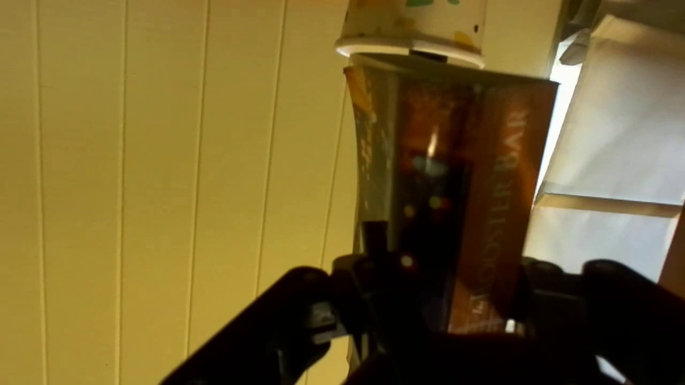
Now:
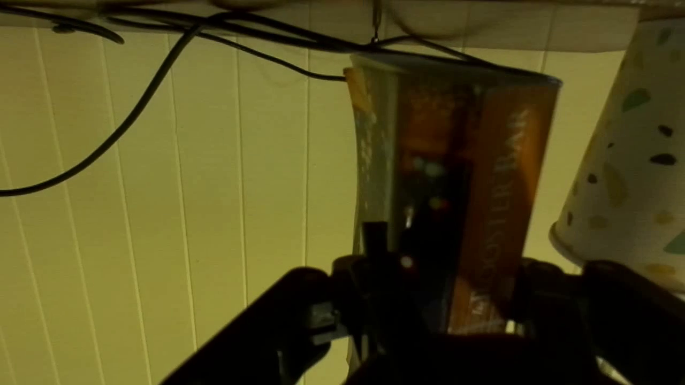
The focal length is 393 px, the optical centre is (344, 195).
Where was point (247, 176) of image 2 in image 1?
[48, 82]
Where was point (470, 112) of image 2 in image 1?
on the gripper
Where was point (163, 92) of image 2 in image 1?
out of view
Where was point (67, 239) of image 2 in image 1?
out of view
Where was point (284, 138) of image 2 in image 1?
[98, 40]
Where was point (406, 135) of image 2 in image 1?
on the gripper
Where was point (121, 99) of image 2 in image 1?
out of view
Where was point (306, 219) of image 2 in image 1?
[123, 138]
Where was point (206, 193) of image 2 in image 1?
out of view
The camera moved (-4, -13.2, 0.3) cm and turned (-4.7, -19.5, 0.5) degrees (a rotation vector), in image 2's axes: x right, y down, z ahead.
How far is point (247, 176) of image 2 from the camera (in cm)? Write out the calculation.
Same point in image 1: (48, 82)
Lens distortion: small
Without the rotation = (48, 82) rotated by (4.7, 19.5, -0.5) degrees = (215, 70)
Disparity in y = 70 − 176 = -106 px
Pixels from centre = 70 − 195 = -125 px
Depth = (focal length × move down − pixels from centre × move ahead) / disparity = (393 × (-13.2) − (-125) × 0.3) / (-106) = (-5187.6 − (-37.5)) / (-106) = -5150.1 / (-106) = 48.6 cm
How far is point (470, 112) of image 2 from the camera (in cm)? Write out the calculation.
Same point in image 1: it moves with the camera, so can't triangulate
Depth ≈ 10.6 cm
